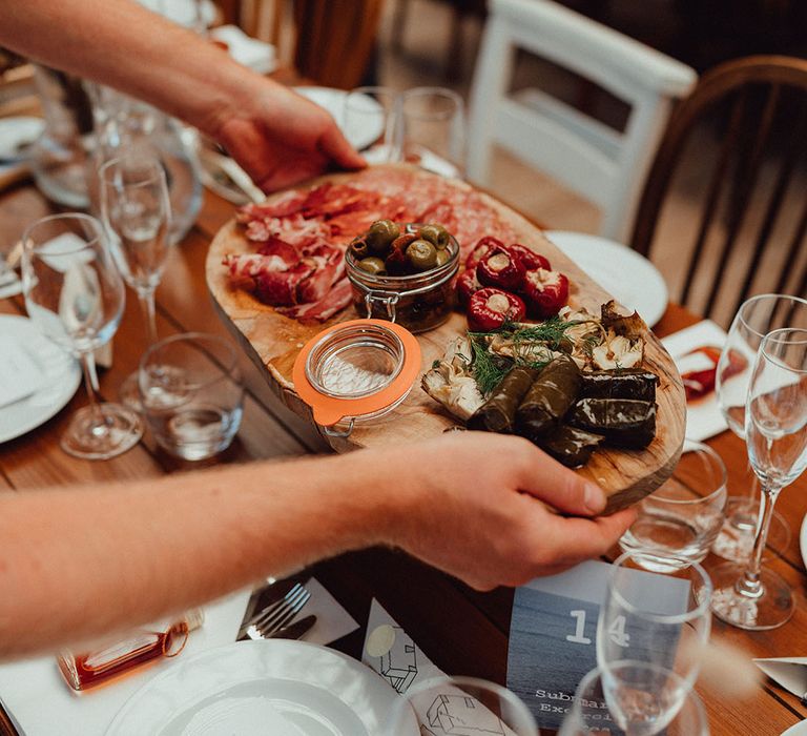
Of the wine glass near (733, 408) and the empty glass tumbler near (681, 512), the one you would call bigger is the wine glass.
Between the table number card near (568, 634) and the wine glass near (733, 408), the one that lies farther from the camera is the wine glass.
